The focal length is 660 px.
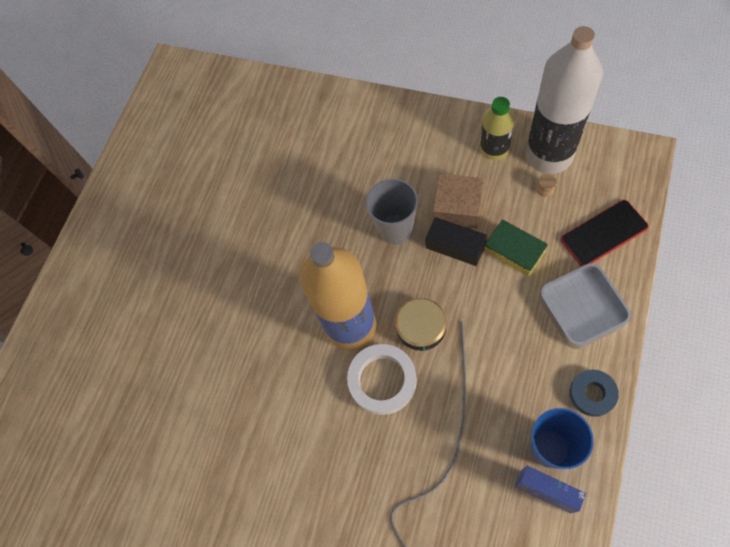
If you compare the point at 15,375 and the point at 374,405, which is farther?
the point at 15,375

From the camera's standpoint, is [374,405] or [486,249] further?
[486,249]

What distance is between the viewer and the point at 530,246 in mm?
1123

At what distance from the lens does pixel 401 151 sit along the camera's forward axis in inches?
49.49

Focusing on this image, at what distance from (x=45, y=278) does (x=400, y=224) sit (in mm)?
681

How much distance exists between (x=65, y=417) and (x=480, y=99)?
1643 mm

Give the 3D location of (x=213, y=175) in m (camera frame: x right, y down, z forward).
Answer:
(-0.297, -0.192, 1.281)

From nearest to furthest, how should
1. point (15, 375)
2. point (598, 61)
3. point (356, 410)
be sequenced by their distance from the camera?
point (598, 61) < point (356, 410) < point (15, 375)

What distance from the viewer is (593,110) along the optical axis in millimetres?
2153

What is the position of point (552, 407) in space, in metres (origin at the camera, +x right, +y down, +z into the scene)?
(0.300, 0.214, 1.047)

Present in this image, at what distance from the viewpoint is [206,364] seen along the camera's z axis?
113.5cm

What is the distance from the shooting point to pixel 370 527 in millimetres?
1007

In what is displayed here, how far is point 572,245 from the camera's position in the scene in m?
1.139

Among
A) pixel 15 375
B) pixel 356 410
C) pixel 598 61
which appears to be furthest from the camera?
pixel 15 375

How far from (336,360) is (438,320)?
0.186 m

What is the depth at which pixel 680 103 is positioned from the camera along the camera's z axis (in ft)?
6.988

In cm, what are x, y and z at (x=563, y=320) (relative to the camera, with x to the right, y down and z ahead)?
(33.2, 7.9, 109.6)

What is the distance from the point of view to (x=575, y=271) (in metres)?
1.103

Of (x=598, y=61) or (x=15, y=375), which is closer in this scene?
(x=598, y=61)

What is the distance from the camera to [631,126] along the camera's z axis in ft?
6.943

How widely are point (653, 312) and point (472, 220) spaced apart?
3.239 ft

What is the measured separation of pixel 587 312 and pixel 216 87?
0.858m

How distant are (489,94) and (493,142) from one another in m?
1.123
